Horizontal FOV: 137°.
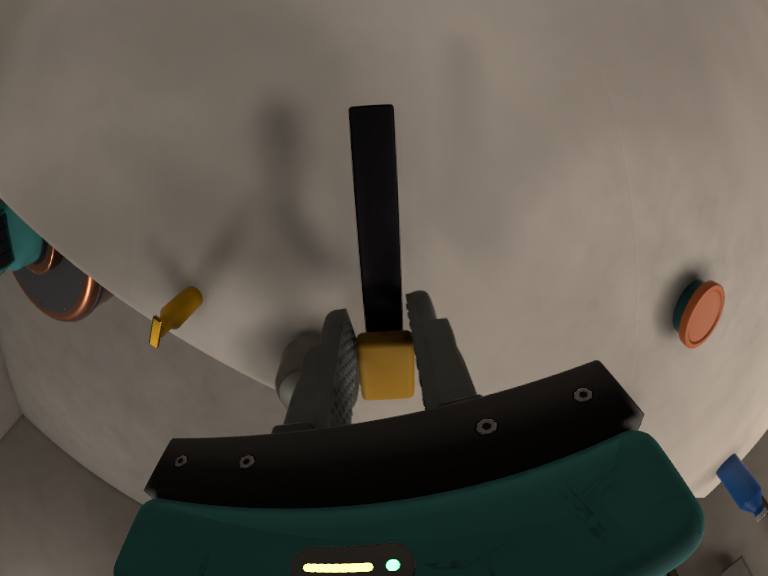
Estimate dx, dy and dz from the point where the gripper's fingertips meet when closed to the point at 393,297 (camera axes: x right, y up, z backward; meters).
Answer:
(0.006, 0.010, 0.007)

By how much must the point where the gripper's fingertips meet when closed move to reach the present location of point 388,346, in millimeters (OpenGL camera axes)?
(4, -11, 14)

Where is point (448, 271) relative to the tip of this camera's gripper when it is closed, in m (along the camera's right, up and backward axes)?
(0.039, 0.024, -0.034)

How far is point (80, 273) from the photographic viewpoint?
0.550 m

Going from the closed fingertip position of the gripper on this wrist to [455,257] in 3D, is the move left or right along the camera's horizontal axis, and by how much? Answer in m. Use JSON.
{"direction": "right", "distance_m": 0.043}

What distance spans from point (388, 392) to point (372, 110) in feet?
0.408

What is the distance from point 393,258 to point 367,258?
1.1 centimetres

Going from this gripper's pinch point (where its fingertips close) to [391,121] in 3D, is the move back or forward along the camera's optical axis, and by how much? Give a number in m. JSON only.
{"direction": "back", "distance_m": 0.037}

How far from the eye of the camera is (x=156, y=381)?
4.051 feet

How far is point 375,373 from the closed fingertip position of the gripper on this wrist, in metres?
0.026

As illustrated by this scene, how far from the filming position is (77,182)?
15.1 centimetres

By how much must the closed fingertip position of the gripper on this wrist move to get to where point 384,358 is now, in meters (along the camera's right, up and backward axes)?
(0.002, -0.017, 0.012)

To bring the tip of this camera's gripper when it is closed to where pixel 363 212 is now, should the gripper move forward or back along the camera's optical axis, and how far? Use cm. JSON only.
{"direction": "back", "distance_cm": 2.3}

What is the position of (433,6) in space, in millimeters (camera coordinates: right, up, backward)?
(26, 151, -125)

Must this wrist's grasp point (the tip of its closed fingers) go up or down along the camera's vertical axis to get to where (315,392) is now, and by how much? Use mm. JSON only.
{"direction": "down", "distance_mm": 18}

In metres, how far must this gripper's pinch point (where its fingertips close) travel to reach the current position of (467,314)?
0.071

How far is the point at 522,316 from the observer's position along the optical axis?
0.657 feet

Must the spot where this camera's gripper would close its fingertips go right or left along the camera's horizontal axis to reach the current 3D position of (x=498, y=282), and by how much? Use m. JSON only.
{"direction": "right", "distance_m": 0.072}

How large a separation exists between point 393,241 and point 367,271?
0.017 meters

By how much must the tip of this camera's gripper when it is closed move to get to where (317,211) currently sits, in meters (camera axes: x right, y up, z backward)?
(-0.035, 0.056, -0.019)
